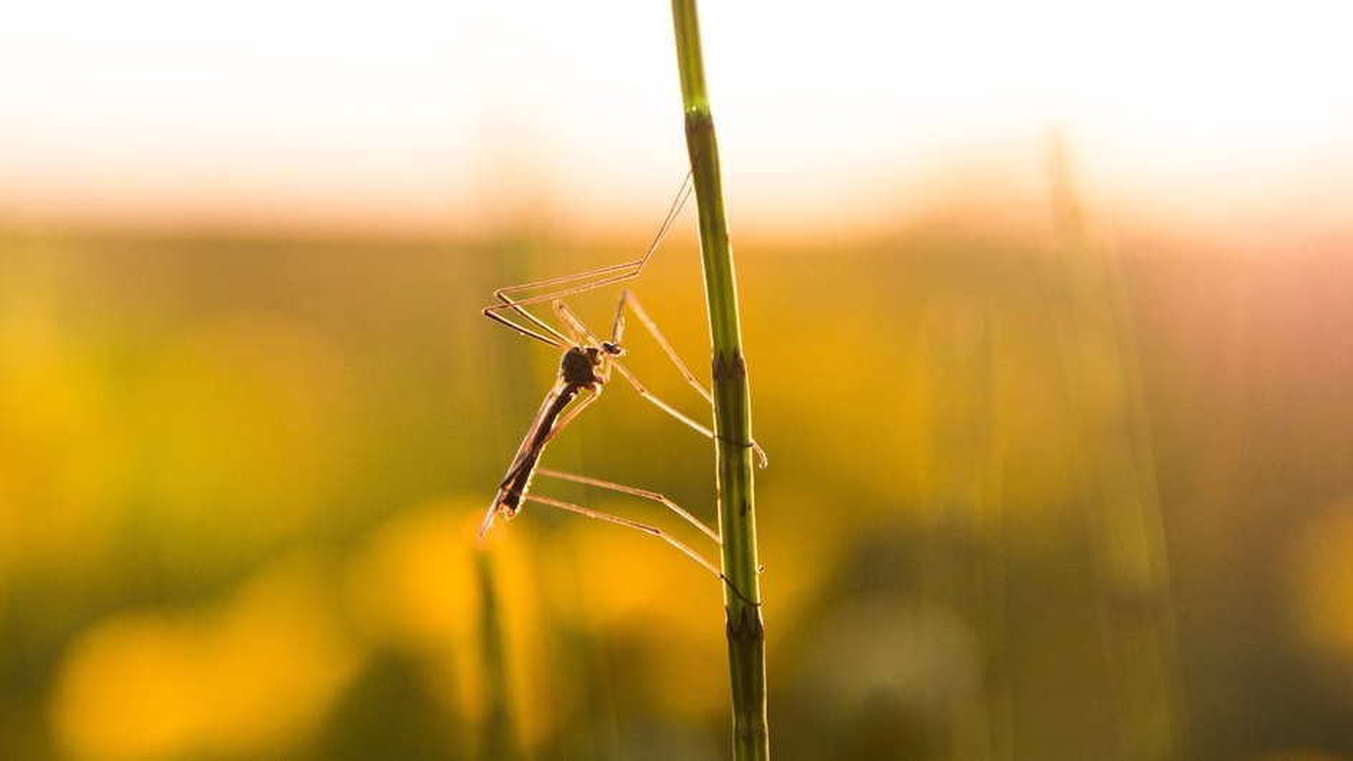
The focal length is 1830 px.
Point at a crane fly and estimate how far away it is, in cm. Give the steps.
Location: (588, 387)
Edge pixels: (591, 270), (591, 516)
Apparent size = 516 - 270 = 246 px
Actual size ≈ 1.7 cm
Depth = focal length × actual size / apparent size = 1830 × 1.7 / 246 = 12.6 cm
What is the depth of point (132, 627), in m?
0.140
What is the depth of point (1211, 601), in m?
0.157
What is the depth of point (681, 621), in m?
0.136
